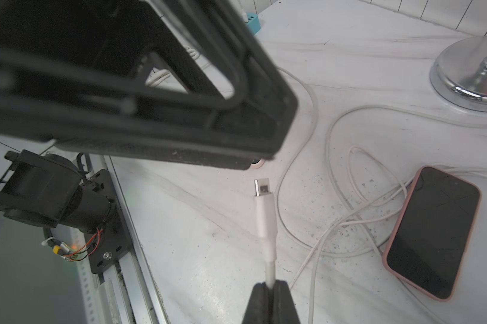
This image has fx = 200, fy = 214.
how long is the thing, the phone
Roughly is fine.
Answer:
About 0.15 m
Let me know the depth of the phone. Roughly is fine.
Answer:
About 0.24 m
